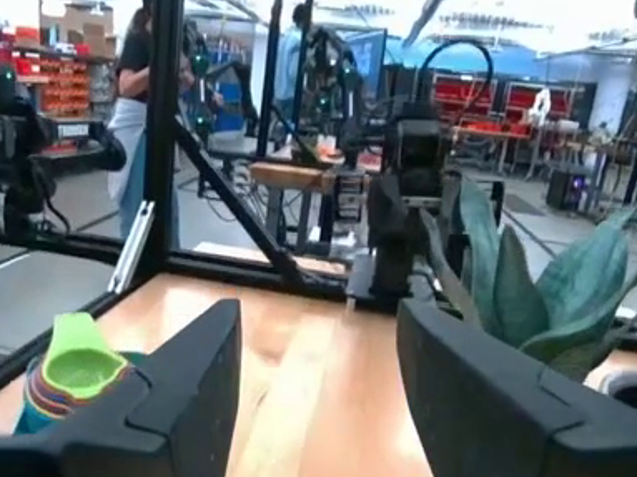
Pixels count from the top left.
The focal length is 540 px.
When you look at this photo, can you tell me which of the two, the point at column 270, row 150 or the point at column 125, row 364, is positioned farther away from the camera that took it? the point at column 270, row 150
From where this photo was taken, how far away is the point at column 30, row 142? No need to be exact. Spell it out. thirty-three inches
is the point at column 54, row 275 more distant from the lens than the point at column 60, row 127
Write 1 for yes and 0 for no. 1
Along the viewing direction, how far away is the point at column 399, row 210? No need to be exact. Spell it out. twenty-three inches
Please tell me the depth of the point at column 566, row 153 as seen from the camera. No need to be exact. Spell it out. two hundred twenty-five inches
